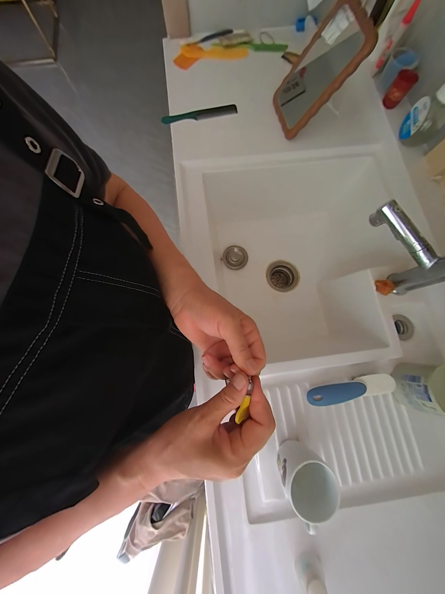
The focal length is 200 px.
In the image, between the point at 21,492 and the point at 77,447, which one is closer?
the point at 21,492

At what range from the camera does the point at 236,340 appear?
205 mm

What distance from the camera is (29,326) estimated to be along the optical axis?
13.8 centimetres

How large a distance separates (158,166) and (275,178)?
1.49 metres

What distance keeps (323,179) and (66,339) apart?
0.69 m

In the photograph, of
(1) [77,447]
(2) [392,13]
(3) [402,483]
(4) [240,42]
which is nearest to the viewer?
(1) [77,447]

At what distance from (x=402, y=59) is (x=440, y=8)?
91 millimetres

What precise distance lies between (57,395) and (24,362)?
37 millimetres

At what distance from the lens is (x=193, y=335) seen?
0.788ft

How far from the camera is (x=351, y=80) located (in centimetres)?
59.7

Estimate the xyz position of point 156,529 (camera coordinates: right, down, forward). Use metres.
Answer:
(-0.176, 0.620, 0.544)

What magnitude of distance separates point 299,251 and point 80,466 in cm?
77.1

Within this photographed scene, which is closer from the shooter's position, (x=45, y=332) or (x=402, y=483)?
(x=45, y=332)

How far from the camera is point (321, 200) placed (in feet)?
2.09

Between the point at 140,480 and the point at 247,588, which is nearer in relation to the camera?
the point at 140,480

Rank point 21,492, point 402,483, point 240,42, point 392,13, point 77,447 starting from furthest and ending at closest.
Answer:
point 240,42 → point 392,13 → point 402,483 → point 77,447 → point 21,492

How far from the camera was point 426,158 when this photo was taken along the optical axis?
19.35 inches

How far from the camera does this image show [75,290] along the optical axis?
16.4 centimetres

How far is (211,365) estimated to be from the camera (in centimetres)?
22.3

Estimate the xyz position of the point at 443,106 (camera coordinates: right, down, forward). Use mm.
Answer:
(459, -396, 424)

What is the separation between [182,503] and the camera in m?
0.62

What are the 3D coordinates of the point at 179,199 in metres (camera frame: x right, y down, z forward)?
(-0.113, -0.253, 0.530)

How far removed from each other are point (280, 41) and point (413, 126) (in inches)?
18.84
